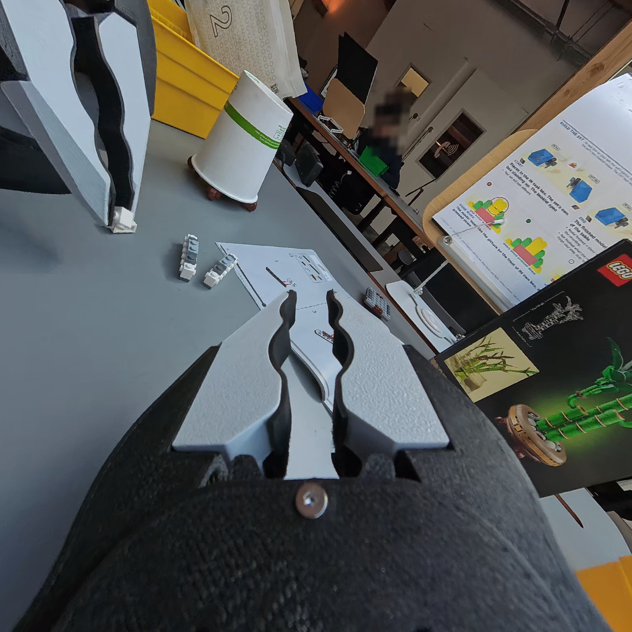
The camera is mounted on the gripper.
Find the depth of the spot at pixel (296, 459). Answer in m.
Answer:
It's roughly 0.183 meters from the lens.
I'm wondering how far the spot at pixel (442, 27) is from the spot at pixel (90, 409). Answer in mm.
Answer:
Best guess: 5744 millimeters.
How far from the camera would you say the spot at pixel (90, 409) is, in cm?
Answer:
Close to 13.1 centimeters.
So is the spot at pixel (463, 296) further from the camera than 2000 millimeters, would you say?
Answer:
no
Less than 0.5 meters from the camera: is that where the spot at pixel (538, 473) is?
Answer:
yes
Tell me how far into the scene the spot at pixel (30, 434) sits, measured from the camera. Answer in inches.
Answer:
It's roughly 4.5 inches from the lens.
